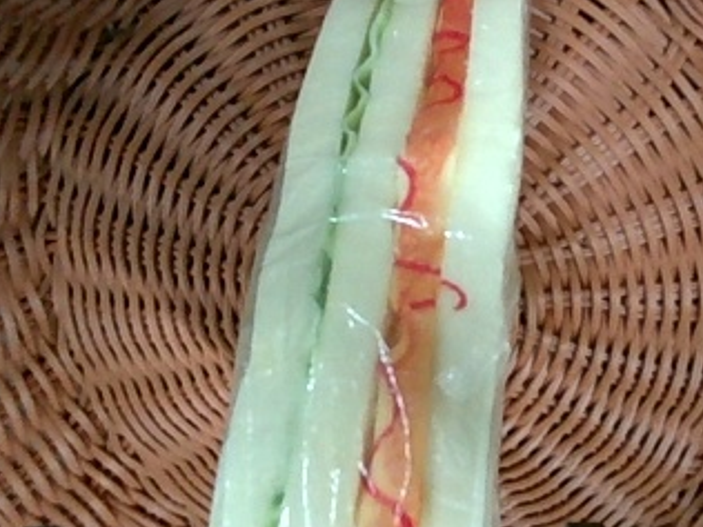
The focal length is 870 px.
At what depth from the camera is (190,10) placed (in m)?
0.24

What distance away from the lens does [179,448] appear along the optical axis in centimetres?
28.5

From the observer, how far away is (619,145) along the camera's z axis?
0.22m

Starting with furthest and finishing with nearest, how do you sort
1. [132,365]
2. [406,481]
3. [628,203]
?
[132,365], [628,203], [406,481]

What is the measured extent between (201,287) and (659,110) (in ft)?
0.46

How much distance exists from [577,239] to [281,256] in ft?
0.32

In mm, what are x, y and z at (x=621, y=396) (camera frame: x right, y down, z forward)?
(79, 39, 248)

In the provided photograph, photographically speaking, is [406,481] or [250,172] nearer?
[406,481]

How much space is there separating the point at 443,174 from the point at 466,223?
0.01m

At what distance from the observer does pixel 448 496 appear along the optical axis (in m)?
0.15

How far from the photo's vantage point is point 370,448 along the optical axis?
15.5cm

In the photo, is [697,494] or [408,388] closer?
[408,388]

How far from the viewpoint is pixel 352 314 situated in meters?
0.16

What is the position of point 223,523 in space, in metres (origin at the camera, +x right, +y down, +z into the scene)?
(-0.022, 0.045, 0.157)

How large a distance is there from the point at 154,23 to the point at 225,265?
0.07 metres

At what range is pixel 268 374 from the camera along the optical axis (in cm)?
16.3

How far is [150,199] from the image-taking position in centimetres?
25.7

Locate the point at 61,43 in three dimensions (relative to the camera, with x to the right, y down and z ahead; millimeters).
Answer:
(-78, -60, 239)

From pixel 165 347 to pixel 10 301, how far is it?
0.157 feet

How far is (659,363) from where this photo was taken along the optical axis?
242 millimetres

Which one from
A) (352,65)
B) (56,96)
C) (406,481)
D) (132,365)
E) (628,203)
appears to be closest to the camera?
(406,481)

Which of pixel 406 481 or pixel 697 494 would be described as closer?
pixel 406 481
